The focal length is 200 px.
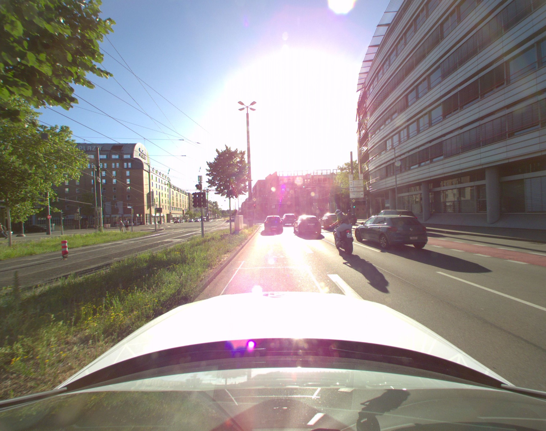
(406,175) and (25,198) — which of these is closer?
(25,198)

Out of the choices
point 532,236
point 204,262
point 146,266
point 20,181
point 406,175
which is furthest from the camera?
point 406,175

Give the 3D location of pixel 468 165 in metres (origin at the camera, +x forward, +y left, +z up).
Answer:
(15.19, -14.27, 3.62)

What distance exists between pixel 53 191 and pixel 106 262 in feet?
114

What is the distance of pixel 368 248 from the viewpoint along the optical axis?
29.0 feet

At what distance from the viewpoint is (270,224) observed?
18005 mm

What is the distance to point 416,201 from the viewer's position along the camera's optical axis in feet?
86.8

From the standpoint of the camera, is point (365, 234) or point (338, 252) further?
point (365, 234)

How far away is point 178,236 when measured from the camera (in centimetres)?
1880

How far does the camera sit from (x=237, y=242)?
9.86 m

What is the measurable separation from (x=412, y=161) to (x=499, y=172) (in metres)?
7.50

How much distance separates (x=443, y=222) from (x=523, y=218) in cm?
543

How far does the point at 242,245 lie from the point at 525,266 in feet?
30.8

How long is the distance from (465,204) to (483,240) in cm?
840

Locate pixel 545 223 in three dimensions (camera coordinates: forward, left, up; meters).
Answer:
(11.61, -15.25, -0.52)

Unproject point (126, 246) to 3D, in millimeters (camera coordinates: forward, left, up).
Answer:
(12981, 9575, -1996)

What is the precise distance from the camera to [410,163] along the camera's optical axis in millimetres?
21743

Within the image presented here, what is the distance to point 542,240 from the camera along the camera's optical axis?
9.58m

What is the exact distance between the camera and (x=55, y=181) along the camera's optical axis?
28.1 m

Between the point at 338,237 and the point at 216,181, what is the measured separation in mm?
9411

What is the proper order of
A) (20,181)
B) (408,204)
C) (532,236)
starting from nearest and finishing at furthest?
(532,236) < (20,181) < (408,204)

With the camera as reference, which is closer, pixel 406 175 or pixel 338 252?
pixel 338 252

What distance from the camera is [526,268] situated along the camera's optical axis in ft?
17.9
